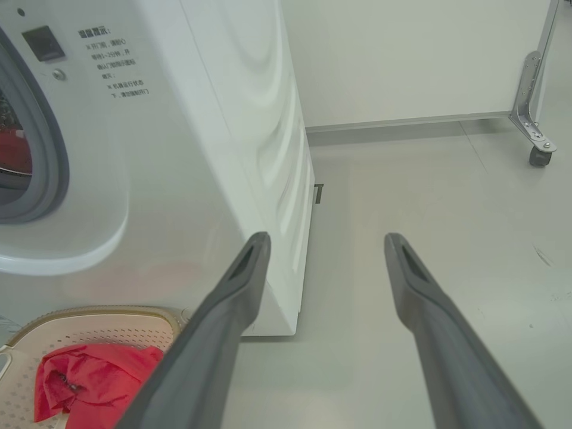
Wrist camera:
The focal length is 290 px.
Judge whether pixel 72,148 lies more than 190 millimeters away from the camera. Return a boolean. True
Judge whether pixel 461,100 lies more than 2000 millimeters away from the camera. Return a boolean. False
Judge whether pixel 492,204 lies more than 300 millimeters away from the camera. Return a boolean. True
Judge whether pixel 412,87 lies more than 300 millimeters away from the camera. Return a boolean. True
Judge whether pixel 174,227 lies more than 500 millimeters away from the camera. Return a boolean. False
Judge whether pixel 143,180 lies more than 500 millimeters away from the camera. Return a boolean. False
